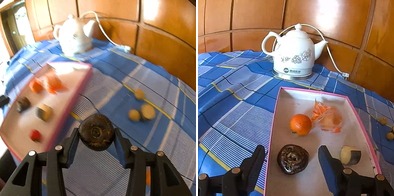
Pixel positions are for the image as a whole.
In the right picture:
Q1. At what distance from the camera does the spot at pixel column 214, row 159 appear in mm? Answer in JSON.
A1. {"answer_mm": 143}

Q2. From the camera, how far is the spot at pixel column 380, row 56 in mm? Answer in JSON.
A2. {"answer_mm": 414}

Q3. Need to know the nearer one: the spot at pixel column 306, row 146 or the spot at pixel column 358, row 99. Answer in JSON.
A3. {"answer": "spot at pixel column 306, row 146"}

